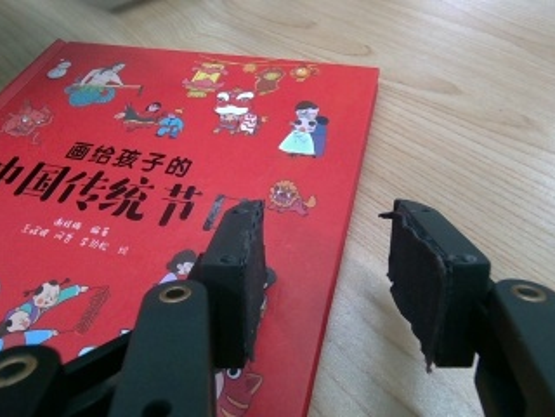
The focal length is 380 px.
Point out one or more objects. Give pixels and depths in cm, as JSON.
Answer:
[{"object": "red cover", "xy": [104, 174], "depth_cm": 14.7}]

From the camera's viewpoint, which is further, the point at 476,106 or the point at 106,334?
the point at 476,106

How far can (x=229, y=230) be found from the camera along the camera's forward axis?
0.08 meters

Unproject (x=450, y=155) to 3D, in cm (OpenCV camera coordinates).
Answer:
(7.0, -2.1, 14.8)

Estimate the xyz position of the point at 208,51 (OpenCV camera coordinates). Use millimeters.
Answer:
(-38, -87, 210)

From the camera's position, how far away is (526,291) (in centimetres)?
6.4

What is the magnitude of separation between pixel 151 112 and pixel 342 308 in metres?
0.12

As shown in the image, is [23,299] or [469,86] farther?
[469,86]

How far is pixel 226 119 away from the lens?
158 millimetres

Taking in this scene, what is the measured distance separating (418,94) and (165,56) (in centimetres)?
12.5

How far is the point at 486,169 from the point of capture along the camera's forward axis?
0.14m

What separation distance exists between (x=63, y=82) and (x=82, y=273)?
111 mm

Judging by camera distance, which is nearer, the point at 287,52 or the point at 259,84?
the point at 259,84

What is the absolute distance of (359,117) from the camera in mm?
152

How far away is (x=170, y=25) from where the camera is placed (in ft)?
0.76

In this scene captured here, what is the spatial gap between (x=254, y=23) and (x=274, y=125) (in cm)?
10.3

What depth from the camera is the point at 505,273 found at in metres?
0.12

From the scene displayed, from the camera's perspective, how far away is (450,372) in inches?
4.06
